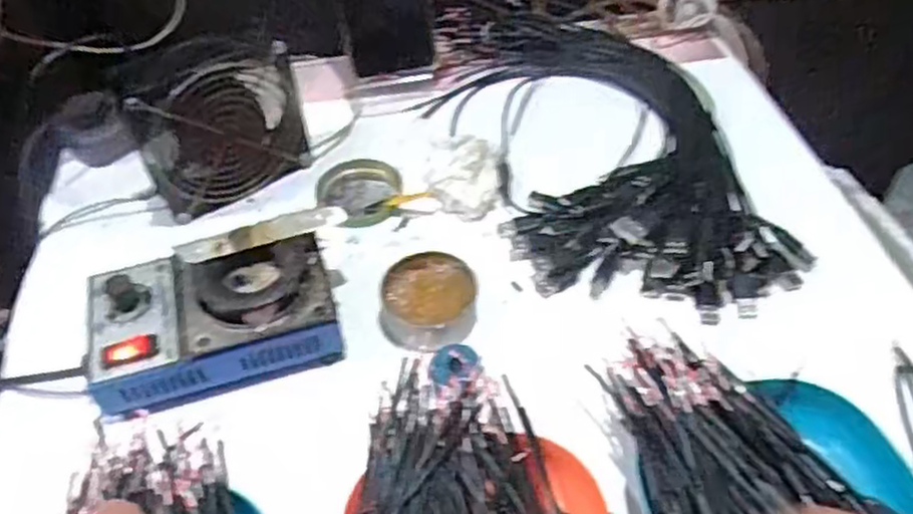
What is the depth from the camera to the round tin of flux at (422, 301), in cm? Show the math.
Edges: (428, 251), (428, 352)
Actual span across the view ≈ 6.7 cm
Apparent span = 352 − 251 = 101 px
Focal length ≈ 760 px
Depth = focal length × actual span / apparent span = 760 × 6.7 / 101 = 50.4 cm
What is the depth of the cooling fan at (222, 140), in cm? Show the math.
Edges: (140, 151), (298, 92)
Actual span across the view ≈ 12.3 cm
Apparent span = √((298 − 140)² + (151 − 92)²) = 169 px
Depth = focal length × actual span / apparent span = 760 × 12.3 / 169 = 55.3 cm
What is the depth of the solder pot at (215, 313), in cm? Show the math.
Edges: (86, 355), (332, 287)
Actual span across the view ≈ 16.0 cm
Apparent span = √((332 − 86)² + (355 − 287)²) = 255 px
Depth = focal length × actual span / apparent span = 760 × 16.0 / 255 = 47.7 cm
